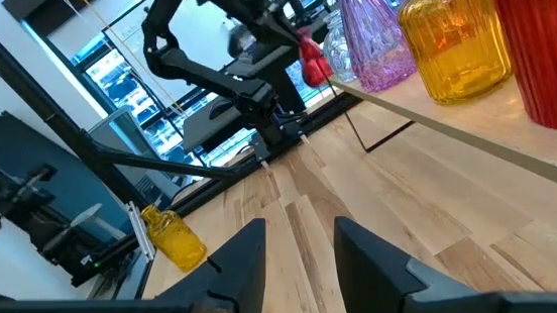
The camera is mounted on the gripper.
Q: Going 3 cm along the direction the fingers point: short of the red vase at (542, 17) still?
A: Yes
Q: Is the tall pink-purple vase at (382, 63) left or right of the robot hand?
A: Easy: right.
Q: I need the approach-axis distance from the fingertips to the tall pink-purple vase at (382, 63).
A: 25.5 cm more.
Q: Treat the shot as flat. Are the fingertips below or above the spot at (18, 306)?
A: The fingertips appear above the spot at (18, 306) in the shot.
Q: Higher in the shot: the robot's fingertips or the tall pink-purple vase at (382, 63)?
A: In the shot, the tall pink-purple vase at (382, 63) appears higher than the robot's fingertips.
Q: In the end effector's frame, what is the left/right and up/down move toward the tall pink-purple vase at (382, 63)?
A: Move 10.3 cm to the right and 4.7 cm up.
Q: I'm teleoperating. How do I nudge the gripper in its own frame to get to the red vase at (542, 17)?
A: The TCP reaches the red vase at (542, 17) after a tool-frame translation of 11.2 cm to the right, 7.1 cm up and 6.6 cm forward.
